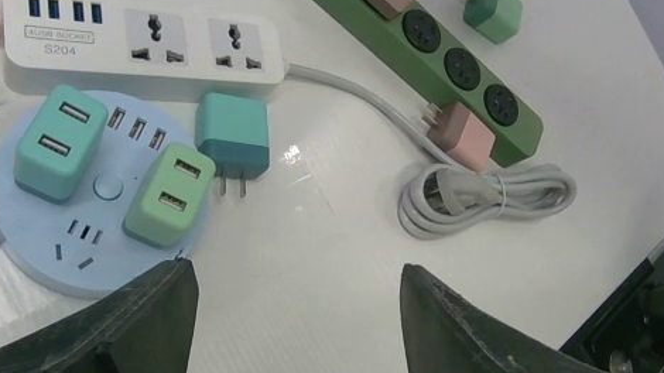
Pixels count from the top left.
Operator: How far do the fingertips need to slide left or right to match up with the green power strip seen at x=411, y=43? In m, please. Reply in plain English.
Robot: Best guess: 0.075m right.
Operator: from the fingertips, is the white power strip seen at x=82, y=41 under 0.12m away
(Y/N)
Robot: N
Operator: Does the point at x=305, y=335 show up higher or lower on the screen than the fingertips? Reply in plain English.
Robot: In the image, the point at x=305, y=335 appears lower than the fingertips.
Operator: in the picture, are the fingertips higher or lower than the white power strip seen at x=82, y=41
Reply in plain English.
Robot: The fingertips are lower in the picture.
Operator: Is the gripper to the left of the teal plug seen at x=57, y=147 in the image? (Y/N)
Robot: N
